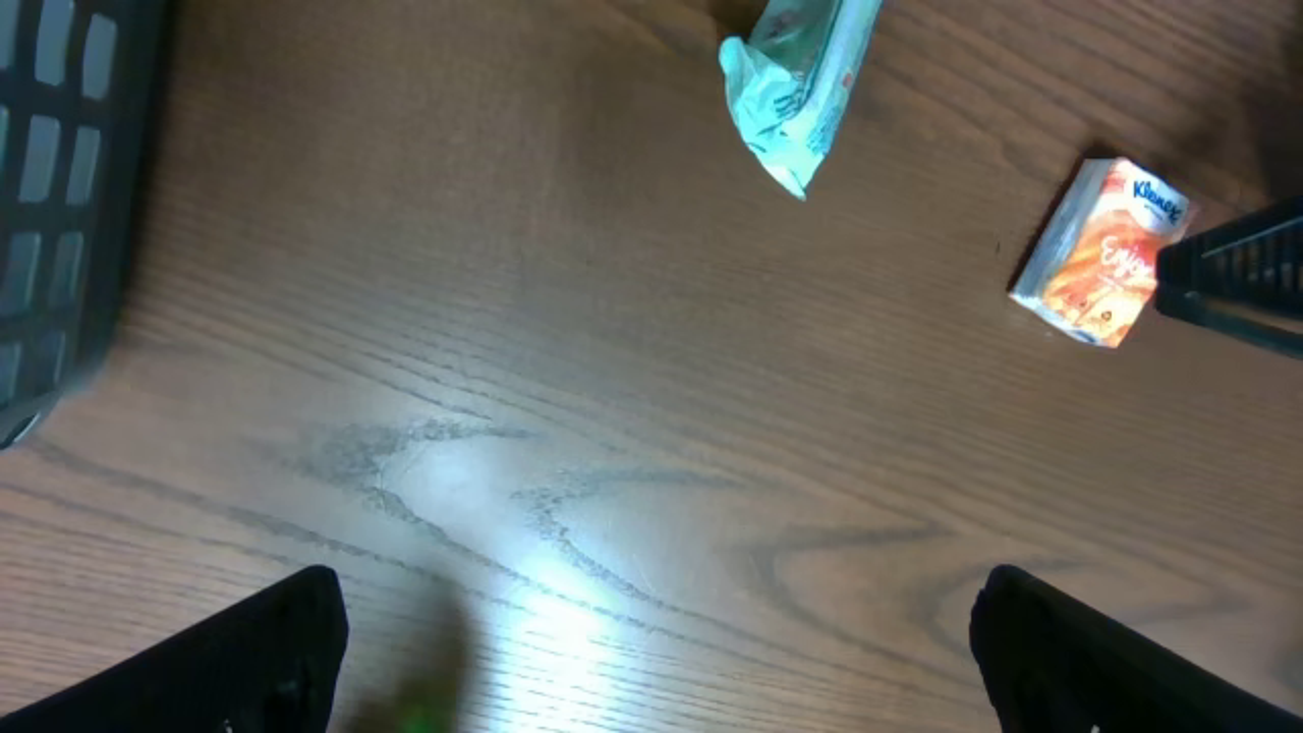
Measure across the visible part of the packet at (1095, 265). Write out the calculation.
True size ≈ 7.8 cm
Edges: (1059, 329), (1149, 174)
Size in pixels = sqrt((1149 - 1059)^2 + (329 - 174)^2) = 179 px
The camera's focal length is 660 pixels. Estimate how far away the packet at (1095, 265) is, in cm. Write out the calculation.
Distance = focal length * true size / size in pixels = 660 * 7.8 / 179 = 28.8 cm
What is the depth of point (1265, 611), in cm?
38.0
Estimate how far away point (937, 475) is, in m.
0.34
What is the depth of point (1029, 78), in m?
0.31
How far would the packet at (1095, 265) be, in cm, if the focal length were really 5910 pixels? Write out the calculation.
Distance = focal length * true size / size in pixels = 5910 * 7.8 / 179 = 257.5 cm
